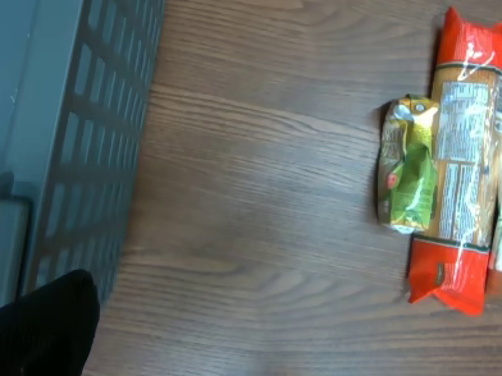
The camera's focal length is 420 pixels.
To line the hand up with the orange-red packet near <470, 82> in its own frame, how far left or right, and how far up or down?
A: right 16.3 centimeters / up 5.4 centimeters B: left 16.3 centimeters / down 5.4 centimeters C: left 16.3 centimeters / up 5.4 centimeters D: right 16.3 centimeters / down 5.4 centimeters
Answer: D
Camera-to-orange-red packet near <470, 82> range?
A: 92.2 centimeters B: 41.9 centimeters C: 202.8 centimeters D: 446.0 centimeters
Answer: B
